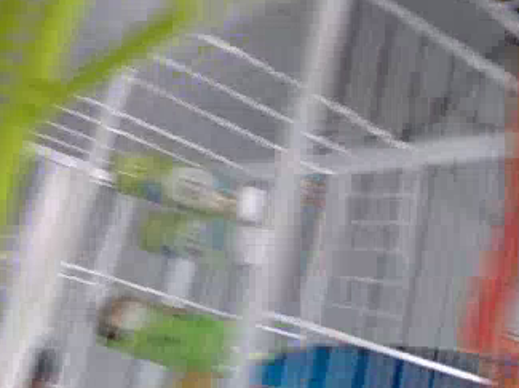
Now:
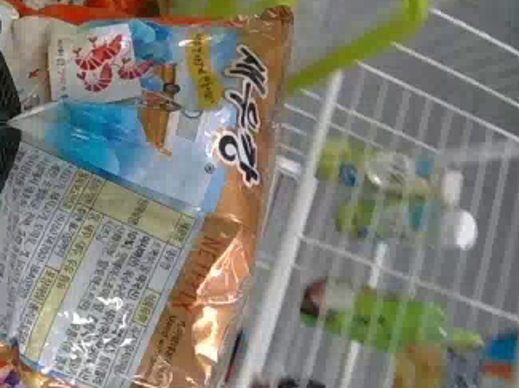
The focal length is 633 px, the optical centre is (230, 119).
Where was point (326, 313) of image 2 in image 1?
[122, 334]
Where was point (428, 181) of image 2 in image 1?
[227, 197]
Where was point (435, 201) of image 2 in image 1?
[233, 218]
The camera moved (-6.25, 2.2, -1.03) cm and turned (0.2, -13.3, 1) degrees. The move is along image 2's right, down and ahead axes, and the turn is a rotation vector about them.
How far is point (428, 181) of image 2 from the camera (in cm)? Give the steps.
Match in image 1: (227, 197)
Lens distortion: small
Without the rotation = (227, 197) rotated by (-0.2, 13.3, -1) degrees = (378, 200)
Disparity in x = 378 - 428 = -50 px
Pixels from centre = 378 - 230 = 148 px
Depth = (focal length × move right - pixels from centre × move ahead) / disparity = (633 × (-6.25) - 148 × (-1.03)) / (-50) = (-3956.25 - (-152.44)) / (-50) = -3803.81 / (-50) = 76.1 cm
